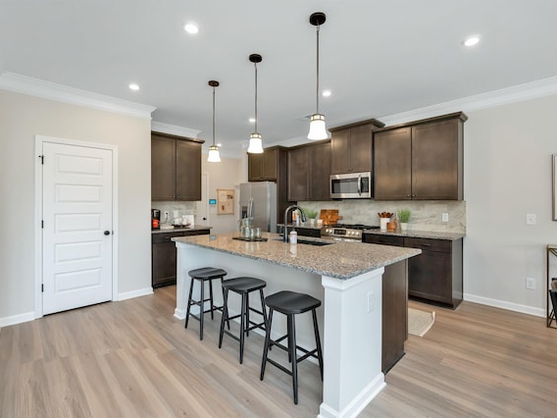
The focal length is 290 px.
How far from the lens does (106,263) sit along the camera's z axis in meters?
3.84

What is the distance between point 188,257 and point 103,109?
225 cm

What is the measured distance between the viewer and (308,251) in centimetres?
237

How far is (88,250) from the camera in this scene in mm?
3709

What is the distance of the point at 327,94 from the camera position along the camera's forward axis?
3.60m

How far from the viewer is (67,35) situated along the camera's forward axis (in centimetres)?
240

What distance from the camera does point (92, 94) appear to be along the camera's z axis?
3.59 m

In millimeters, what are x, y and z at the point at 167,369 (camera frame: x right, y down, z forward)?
(-873, 1260, 2301)

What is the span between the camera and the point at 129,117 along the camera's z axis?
4013mm

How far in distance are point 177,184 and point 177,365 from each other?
3.28 m

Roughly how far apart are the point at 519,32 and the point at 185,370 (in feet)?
12.3

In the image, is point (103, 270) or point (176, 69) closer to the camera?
point (176, 69)

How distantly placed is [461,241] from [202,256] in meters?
3.36

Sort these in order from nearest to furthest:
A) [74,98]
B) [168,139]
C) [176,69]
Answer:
[176,69] → [74,98] → [168,139]

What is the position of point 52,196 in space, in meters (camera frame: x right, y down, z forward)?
(-2.64, -0.14, 3.45)

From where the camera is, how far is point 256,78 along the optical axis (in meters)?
3.15

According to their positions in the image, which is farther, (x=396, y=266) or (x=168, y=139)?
(x=168, y=139)

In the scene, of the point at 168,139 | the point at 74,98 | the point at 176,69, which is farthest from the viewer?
the point at 168,139

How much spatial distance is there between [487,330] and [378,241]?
157 centimetres

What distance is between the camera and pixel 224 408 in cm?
185

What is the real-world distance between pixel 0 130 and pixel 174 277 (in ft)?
9.08

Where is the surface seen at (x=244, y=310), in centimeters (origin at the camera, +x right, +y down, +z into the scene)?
(-28, 85, 244)

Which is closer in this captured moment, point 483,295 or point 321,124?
point 321,124
